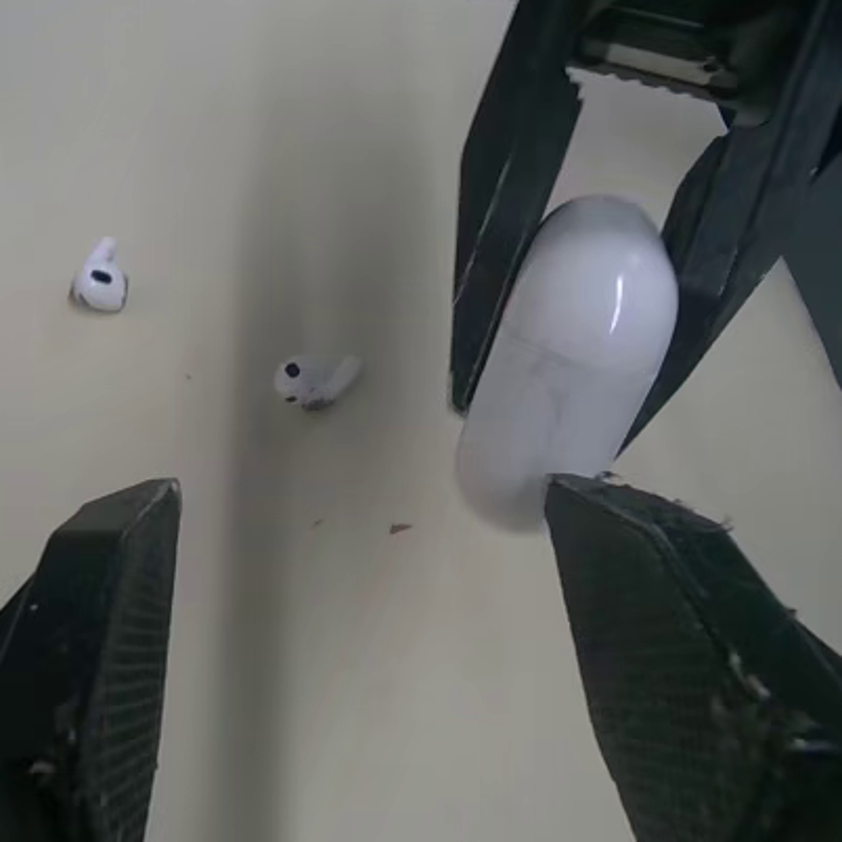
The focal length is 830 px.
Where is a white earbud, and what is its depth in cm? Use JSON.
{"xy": [99, 285], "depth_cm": 24.0}
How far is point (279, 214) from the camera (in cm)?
28.7
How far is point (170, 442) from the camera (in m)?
0.222
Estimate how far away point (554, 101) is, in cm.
11.3
